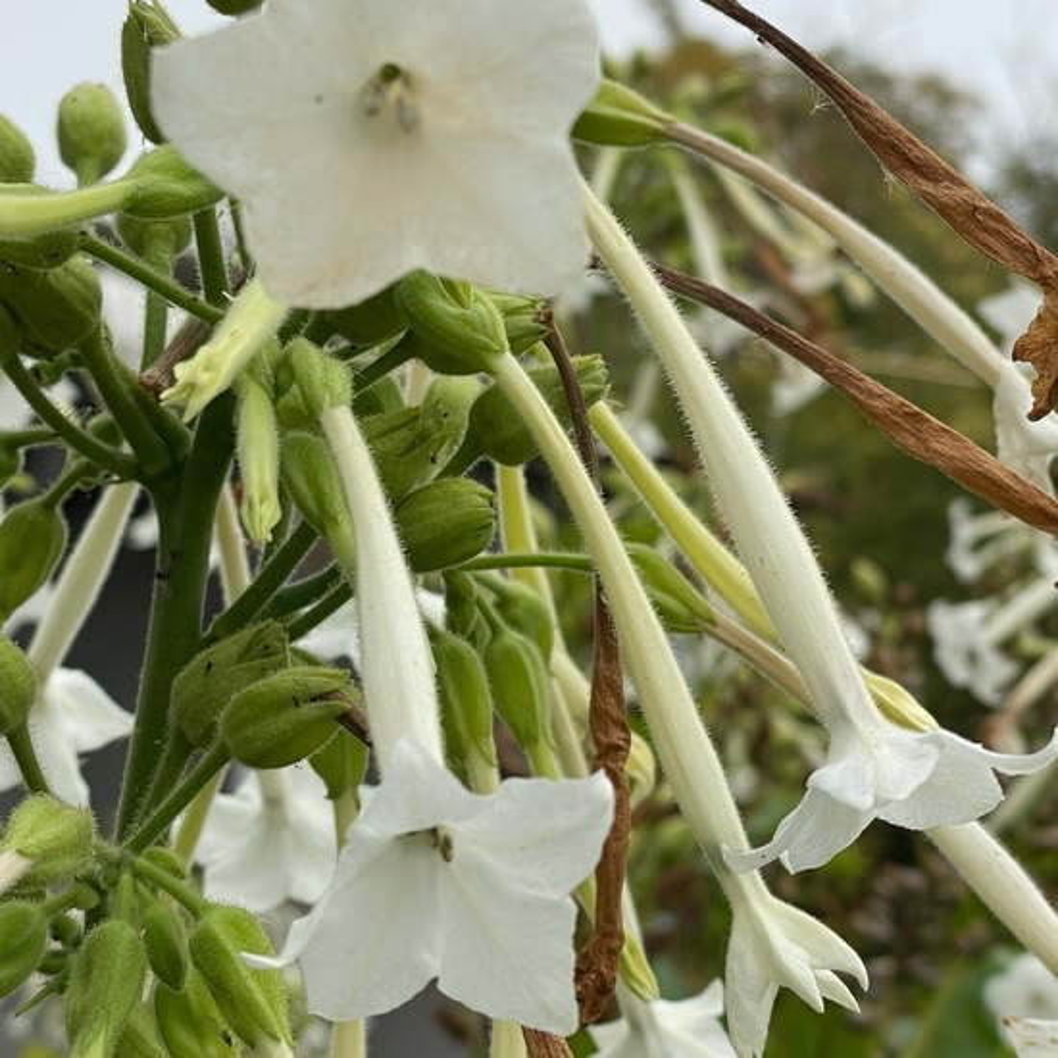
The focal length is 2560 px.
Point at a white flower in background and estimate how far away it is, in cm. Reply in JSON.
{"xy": [454, 897], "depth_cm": 31.4}
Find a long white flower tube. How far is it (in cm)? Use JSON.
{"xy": [385, 604], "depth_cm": 32.6}
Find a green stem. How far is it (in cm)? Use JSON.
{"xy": [176, 591], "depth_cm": 41.3}
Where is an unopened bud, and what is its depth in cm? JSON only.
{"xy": [258, 456], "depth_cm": 34.7}
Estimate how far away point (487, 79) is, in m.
0.30
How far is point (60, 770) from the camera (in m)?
0.47
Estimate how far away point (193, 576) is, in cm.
41.4
